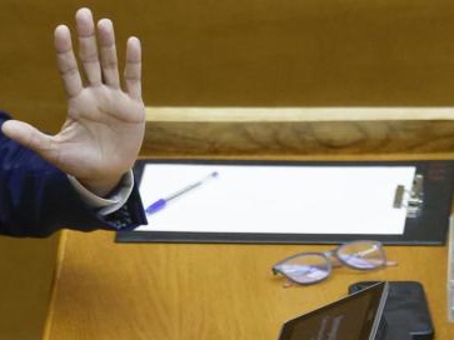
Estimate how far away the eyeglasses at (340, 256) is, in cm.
791.9
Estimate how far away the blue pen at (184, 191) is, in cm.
807.6
